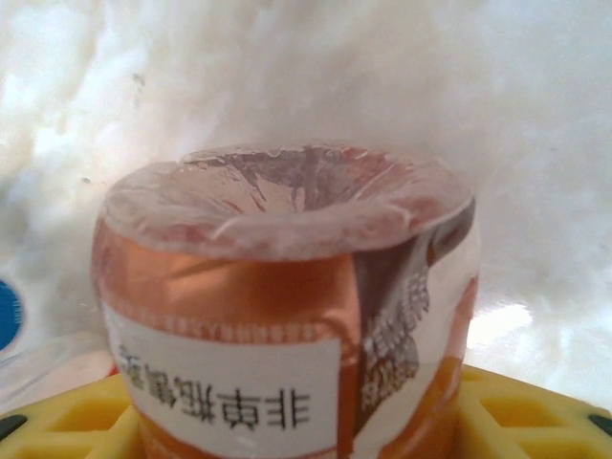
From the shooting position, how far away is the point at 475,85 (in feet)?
0.325

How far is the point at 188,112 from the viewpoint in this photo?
0.377 ft

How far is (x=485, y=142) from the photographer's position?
10.1 cm

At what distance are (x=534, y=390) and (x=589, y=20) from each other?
0.089m

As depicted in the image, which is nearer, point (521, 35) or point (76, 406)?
point (76, 406)

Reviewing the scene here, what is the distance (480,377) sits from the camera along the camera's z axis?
7.7 centimetres

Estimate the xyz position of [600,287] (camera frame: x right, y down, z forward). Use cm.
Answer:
(8.1, 1.5, 10.3)

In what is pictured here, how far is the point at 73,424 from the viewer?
0.065 metres

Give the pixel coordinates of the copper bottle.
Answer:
(287, 316)

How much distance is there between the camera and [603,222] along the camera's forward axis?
10.0cm

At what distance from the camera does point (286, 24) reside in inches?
4.12

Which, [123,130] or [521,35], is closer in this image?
[521,35]

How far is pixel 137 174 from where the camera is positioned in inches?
4.68

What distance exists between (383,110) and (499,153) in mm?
33

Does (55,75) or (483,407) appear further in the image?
(55,75)

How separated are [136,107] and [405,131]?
83mm

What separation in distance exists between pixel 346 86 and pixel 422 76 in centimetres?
2.0

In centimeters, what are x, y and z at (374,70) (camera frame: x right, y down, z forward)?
(1.9, -4.5, 10.3)
